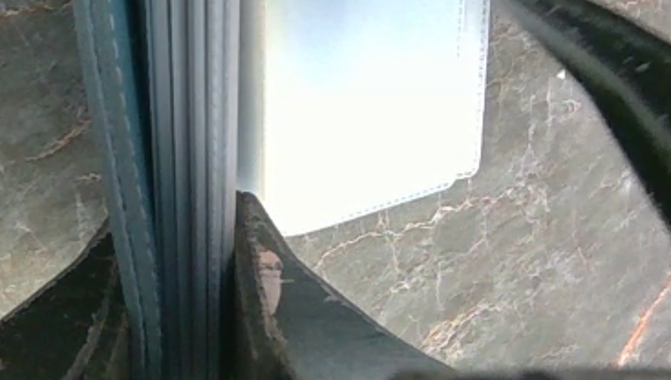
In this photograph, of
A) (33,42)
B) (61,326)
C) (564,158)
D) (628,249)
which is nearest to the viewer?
(61,326)

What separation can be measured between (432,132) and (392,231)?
0.036 metres

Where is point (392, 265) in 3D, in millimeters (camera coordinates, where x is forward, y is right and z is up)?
(221, 14, -20)

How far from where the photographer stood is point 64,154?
148mm

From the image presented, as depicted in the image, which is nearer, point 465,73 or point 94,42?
point 94,42

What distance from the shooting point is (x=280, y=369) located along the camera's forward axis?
0.072 m

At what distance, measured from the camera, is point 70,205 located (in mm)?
153

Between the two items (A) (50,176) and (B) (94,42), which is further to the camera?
(A) (50,176)

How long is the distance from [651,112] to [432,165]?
7.5 centimetres

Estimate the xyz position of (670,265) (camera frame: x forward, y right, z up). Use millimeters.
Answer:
(321, 121, -27)

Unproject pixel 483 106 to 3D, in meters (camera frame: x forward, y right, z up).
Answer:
(0.221, 0.039, 0.023)

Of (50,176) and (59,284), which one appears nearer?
(59,284)

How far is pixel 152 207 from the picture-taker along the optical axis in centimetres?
9.9

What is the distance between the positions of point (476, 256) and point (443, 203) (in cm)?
2.6

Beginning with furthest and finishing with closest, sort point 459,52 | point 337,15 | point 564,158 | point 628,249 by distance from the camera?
point 628,249 → point 564,158 → point 459,52 → point 337,15

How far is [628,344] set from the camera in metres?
0.322

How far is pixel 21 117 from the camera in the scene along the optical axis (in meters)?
0.140

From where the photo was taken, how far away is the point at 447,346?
250 mm

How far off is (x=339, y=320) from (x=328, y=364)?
15 millimetres

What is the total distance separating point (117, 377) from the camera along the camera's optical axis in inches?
3.09

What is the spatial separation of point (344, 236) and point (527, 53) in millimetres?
73

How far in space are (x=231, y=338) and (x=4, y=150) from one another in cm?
6.1

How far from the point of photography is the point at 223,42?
0.301 feet
